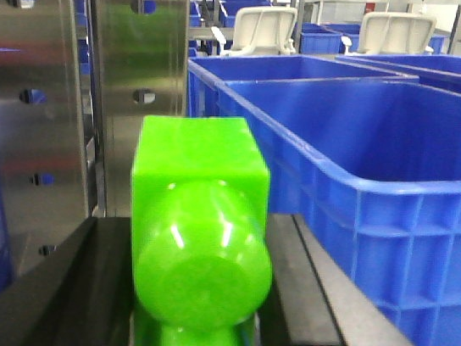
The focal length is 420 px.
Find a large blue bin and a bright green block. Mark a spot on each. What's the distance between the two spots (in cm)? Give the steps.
Large blue bin: pixel (367, 155), depth ~ 67.0 cm
Bright green block: pixel (202, 267), depth ~ 7.9 cm
Gap in the image plane ~ 28.7 cm
Depth gap = 67.0 - 7.9 = 59.1 cm
Total distance = sqrt(gap in the image plane**2 + depth gap**2) = sqrt(28.7**2 + 59.1**2) = 65.7 cm
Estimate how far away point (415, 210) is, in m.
0.234
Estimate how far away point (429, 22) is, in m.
2.205
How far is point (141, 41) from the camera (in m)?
0.220
